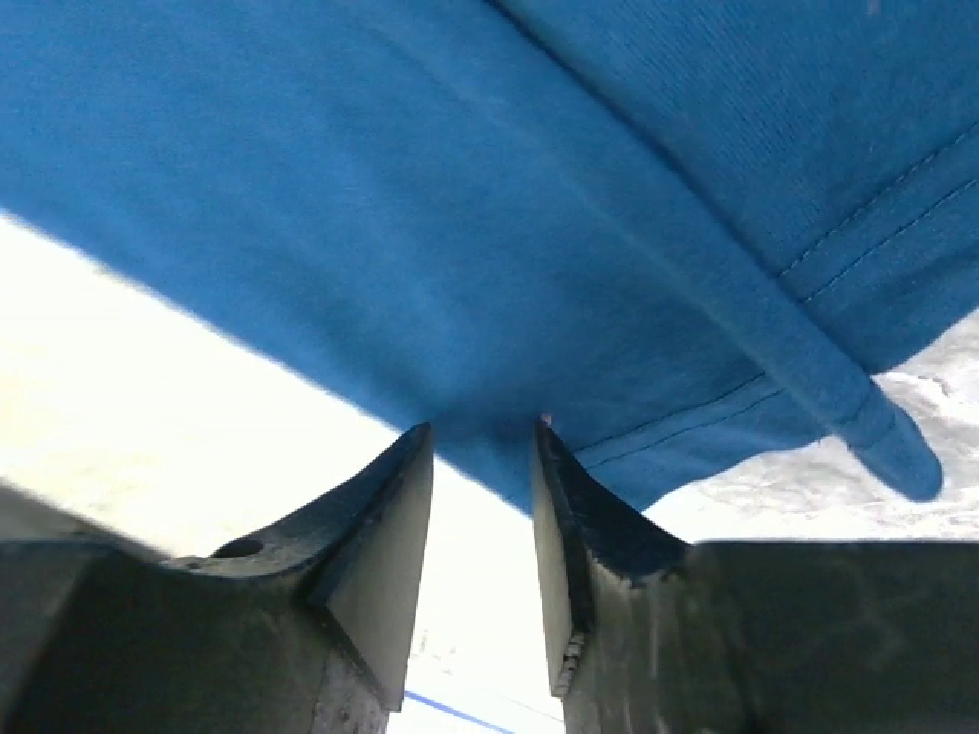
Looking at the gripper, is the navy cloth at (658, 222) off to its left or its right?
The answer is right.
